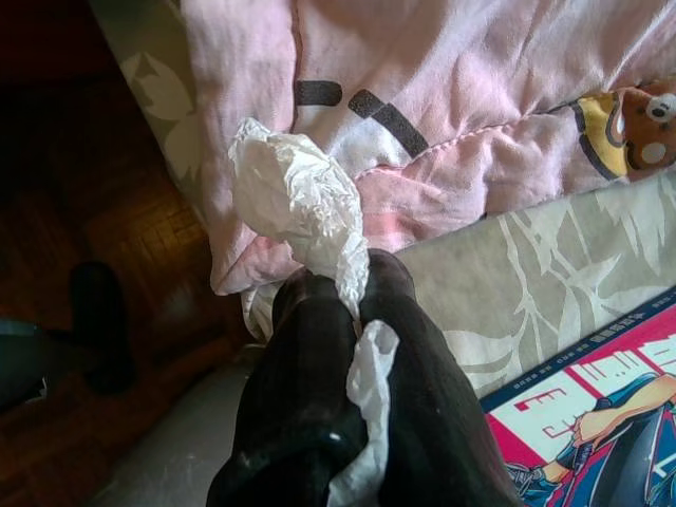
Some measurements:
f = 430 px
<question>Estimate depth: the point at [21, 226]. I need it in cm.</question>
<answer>Close to 67.9 centimeters.</answer>
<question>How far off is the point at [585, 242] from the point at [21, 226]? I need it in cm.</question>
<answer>It's about 78.1 centimeters.</answer>
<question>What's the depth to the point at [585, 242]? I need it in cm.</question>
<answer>The point at [585, 242] sits about 23.8 centimeters away.</answer>
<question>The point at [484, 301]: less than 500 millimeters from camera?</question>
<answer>yep</answer>
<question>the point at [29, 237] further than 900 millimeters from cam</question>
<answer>nope</answer>
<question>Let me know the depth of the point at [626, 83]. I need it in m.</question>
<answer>Approximately 0.209 meters.</answer>
